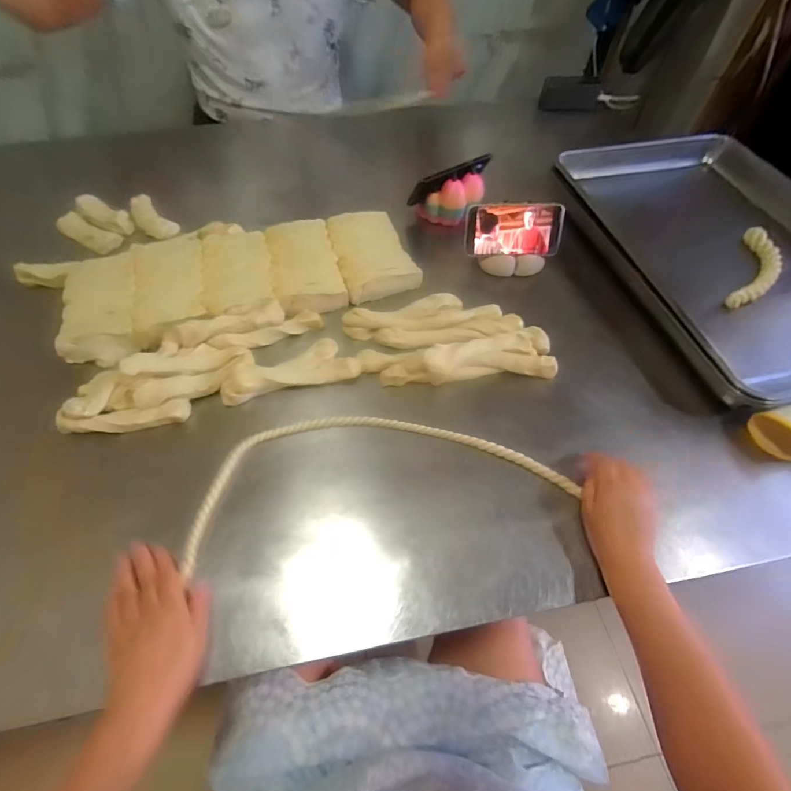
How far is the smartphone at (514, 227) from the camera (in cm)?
64.5
